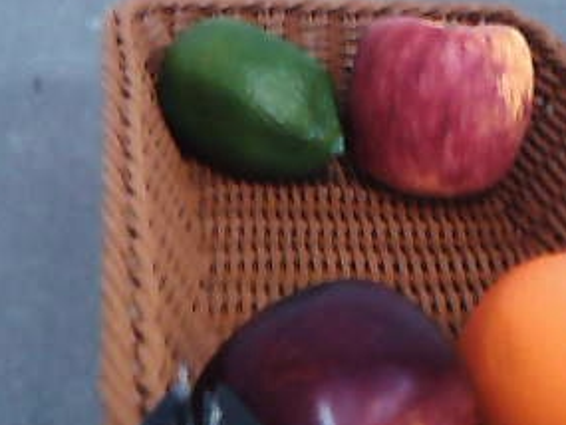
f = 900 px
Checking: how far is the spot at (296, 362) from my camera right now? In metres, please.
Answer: approx. 0.206m
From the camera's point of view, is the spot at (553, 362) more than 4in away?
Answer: yes
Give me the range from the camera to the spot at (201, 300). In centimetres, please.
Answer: approx. 30.1cm
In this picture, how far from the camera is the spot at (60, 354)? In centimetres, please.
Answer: approx. 29.6cm
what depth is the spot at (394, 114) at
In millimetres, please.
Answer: approx. 346mm
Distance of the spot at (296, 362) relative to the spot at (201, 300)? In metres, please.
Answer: approx. 0.100m
